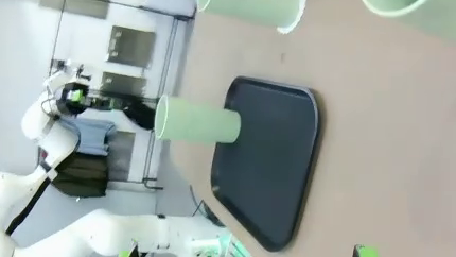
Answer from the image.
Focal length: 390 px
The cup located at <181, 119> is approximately 7.1 cm in width.
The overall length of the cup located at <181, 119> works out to 17.0 cm.
